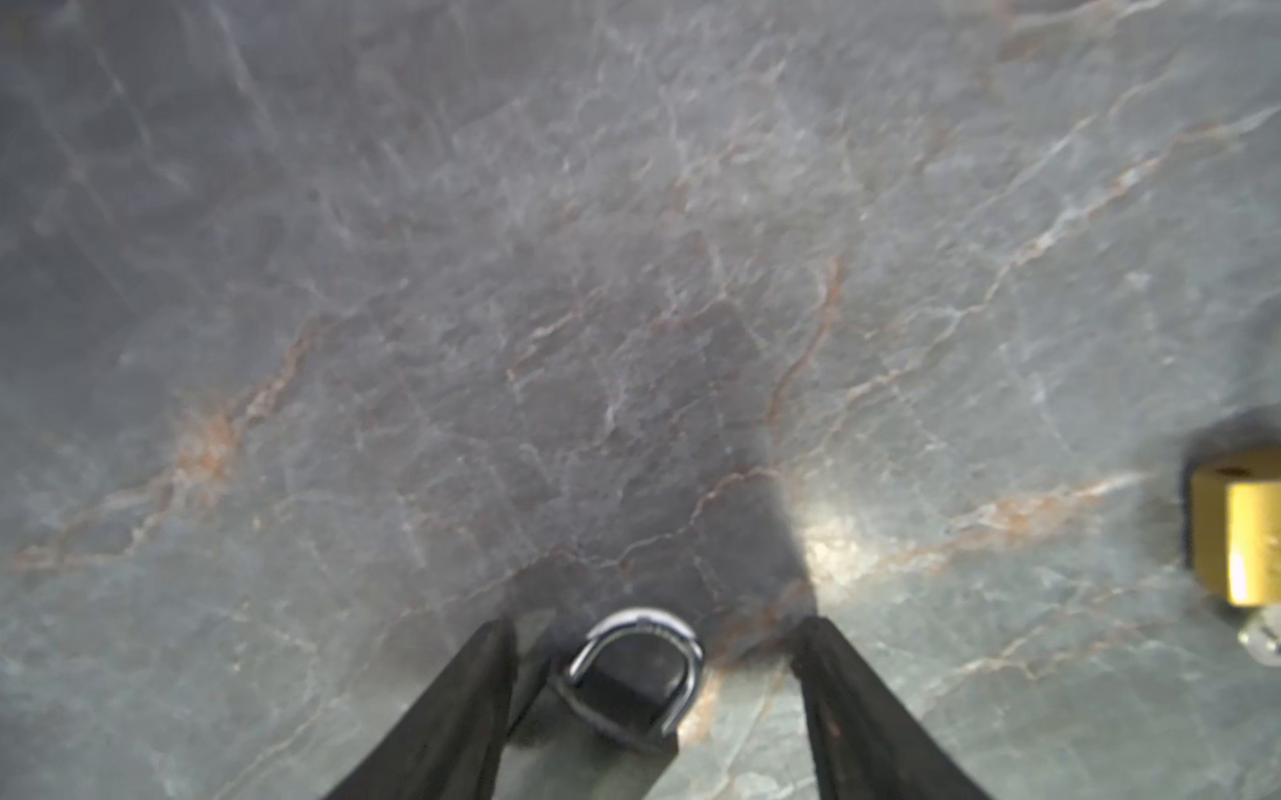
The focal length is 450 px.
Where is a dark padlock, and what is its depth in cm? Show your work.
Position in the image: (624, 715)
Edges: (577, 652), (694, 698)
Size in pixels = √((694 − 577)² + (698 − 652)²) = 126 px
Actual size ≈ 2.7 cm
Depth = focal length × actual size ÷ size in pixels = 450 × 2.7 ÷ 126 = 9.6 cm
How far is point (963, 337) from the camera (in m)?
0.08
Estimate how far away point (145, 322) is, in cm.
8.5
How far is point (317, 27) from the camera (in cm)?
7.5
